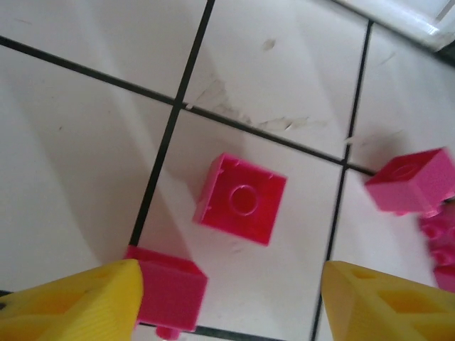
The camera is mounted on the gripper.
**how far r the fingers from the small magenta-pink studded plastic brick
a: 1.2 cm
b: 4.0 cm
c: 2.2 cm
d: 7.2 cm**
b

